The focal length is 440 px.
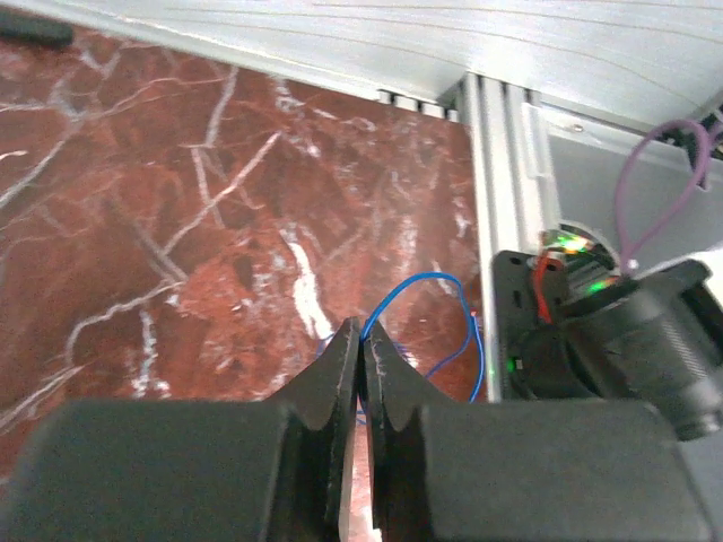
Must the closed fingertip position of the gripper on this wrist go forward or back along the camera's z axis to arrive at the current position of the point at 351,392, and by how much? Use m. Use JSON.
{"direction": "back", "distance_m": 0.064}

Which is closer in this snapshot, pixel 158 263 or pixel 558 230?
pixel 158 263

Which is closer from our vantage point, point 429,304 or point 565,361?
point 565,361

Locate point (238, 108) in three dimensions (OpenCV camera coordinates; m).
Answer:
(-0.102, -0.135, 0.364)

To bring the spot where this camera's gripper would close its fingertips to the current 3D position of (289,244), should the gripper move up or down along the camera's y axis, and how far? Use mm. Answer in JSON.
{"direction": "up", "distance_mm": 39}

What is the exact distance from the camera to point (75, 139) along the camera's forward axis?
313mm

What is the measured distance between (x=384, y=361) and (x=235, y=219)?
251mm

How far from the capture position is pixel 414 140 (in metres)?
0.407

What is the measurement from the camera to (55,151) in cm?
30.6

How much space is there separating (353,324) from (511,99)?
1.367 ft

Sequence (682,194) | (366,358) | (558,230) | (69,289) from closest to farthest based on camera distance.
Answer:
(366,358), (69,289), (558,230), (682,194)

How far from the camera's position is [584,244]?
0.386 meters

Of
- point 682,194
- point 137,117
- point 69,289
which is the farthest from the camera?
point 682,194

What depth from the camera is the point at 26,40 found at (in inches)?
12.96

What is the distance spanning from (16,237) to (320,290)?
19.8cm

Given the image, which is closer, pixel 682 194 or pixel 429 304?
pixel 429 304

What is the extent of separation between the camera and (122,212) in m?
0.303

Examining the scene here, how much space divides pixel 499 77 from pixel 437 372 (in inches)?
12.94

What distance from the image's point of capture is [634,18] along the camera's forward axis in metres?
0.401

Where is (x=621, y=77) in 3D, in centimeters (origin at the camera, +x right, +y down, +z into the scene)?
(27.3, -20.6, 46.1)

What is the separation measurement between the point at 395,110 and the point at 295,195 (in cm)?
14.1

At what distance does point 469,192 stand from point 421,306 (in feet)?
0.414

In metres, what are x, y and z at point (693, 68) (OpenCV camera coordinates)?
(0.337, -0.208, 0.447)

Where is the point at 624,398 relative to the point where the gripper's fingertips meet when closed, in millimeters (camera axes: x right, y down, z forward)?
(139, 46, 73)

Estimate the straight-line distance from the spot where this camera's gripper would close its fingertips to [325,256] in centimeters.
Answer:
18.9

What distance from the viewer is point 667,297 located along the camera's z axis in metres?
0.220

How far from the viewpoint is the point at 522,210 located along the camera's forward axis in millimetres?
412
